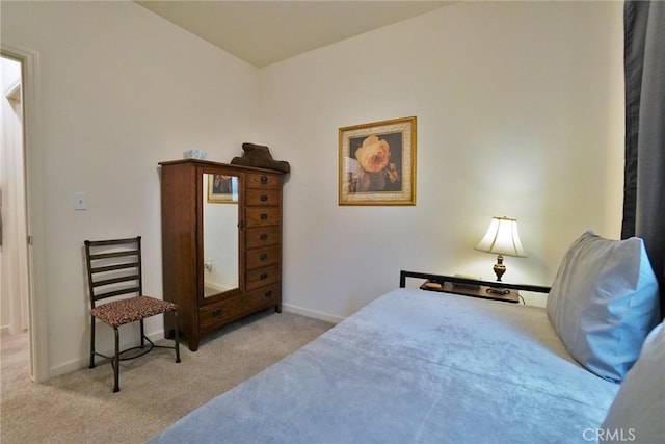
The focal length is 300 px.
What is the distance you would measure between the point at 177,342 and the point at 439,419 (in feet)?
6.55

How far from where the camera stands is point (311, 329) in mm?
2875

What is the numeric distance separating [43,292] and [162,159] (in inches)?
49.3

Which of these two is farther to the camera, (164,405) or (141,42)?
(141,42)

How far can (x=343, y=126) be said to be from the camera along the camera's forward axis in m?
2.97

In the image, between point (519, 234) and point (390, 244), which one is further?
point (390, 244)

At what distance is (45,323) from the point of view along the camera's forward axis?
1980 millimetres

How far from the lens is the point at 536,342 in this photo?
48.8 inches

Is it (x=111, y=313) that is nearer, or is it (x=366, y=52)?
(x=111, y=313)

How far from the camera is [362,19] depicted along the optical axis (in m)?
2.60

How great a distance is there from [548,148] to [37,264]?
11.4 feet

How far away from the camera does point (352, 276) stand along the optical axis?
2965 millimetres

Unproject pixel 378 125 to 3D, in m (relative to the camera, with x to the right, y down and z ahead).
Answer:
(0.42, -0.88, 2.76)

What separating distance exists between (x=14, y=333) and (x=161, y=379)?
1775 millimetres

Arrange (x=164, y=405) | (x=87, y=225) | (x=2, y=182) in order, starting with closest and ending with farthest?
(x=164, y=405) → (x=87, y=225) → (x=2, y=182)

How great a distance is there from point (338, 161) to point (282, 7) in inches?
52.9

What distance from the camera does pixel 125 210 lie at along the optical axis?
238cm

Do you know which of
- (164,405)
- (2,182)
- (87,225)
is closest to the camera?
(164,405)

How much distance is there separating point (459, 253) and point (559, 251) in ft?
2.10

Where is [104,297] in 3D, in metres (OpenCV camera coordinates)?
(-1.66, 0.55, 2.21)

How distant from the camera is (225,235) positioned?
2641 mm

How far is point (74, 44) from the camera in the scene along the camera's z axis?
2.08 m

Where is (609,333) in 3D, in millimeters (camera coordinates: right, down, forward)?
(908, 365, 997)
